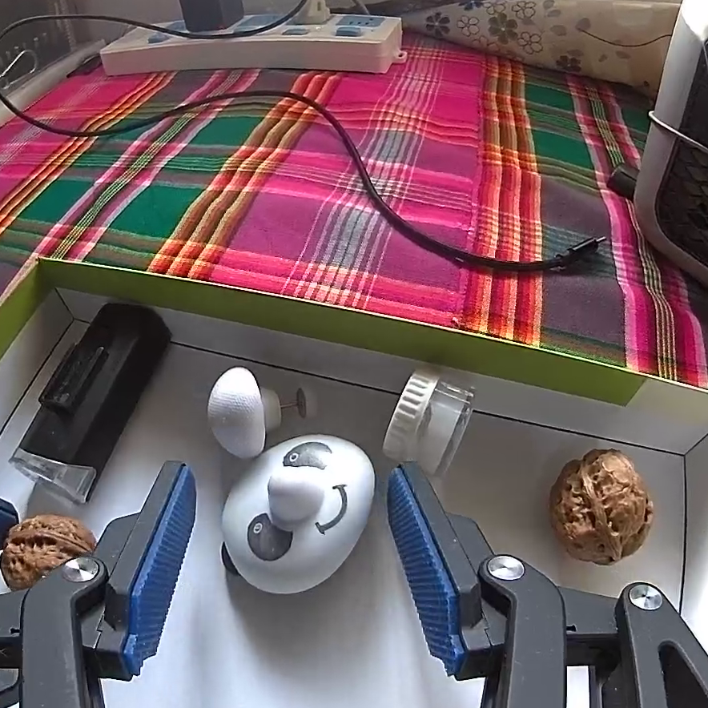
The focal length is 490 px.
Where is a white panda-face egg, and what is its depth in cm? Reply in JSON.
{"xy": [299, 514], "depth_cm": 11.1}
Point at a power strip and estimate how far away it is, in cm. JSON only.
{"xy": [251, 41], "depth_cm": 31.4}
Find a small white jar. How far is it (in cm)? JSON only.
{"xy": [431, 416], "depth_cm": 11.9}
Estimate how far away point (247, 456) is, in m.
0.136
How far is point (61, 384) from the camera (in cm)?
14.3
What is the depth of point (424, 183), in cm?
21.8
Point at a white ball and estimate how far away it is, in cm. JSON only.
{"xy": [239, 410], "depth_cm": 13.0}
